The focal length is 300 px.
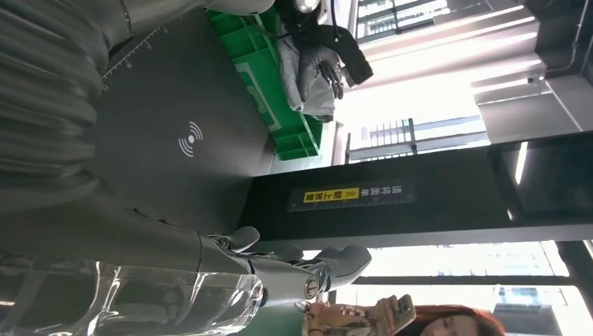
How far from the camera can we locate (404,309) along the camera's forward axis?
2.529ft

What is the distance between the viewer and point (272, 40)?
55.3 cm

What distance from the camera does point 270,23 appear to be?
0.581 m

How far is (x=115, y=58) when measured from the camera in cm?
34.6
